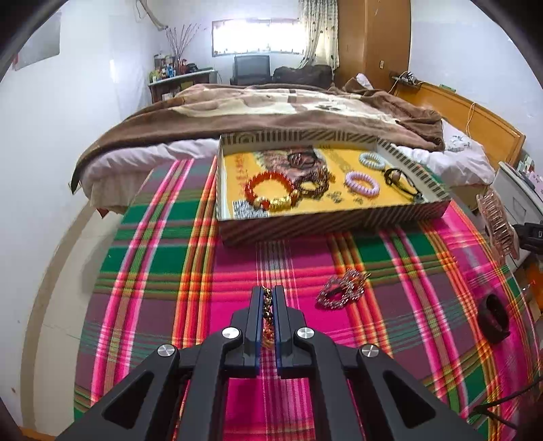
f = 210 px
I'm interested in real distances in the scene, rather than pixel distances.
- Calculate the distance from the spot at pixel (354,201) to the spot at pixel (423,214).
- 10.3 centimetres
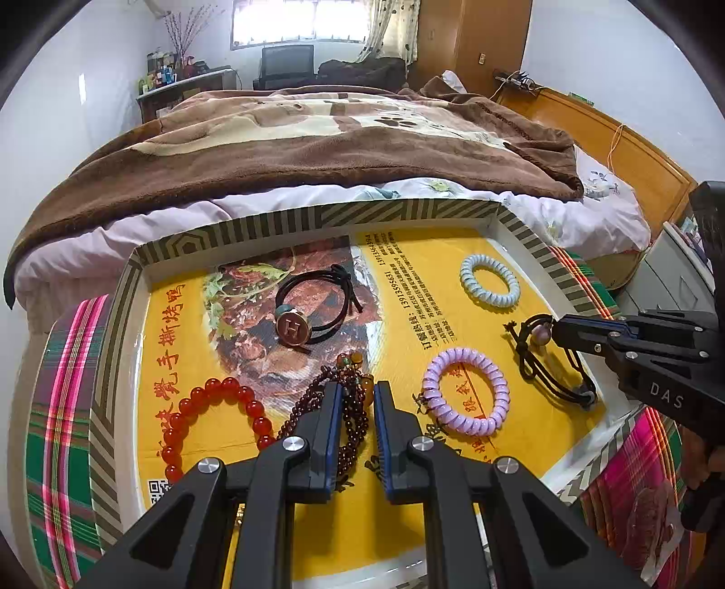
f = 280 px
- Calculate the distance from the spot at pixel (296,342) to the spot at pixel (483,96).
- 177.8 centimetres
